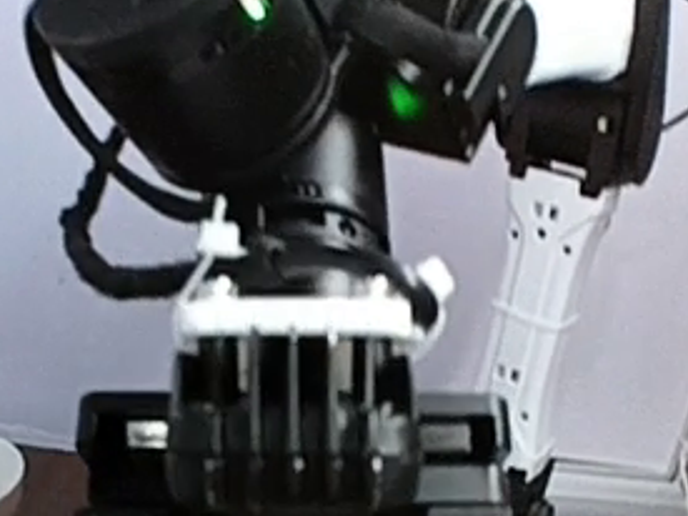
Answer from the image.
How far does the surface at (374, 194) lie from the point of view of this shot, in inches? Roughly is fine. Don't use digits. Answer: ten inches
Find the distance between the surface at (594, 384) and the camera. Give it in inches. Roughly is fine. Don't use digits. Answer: thirty-one inches
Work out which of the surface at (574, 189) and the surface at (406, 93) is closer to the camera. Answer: the surface at (406, 93)
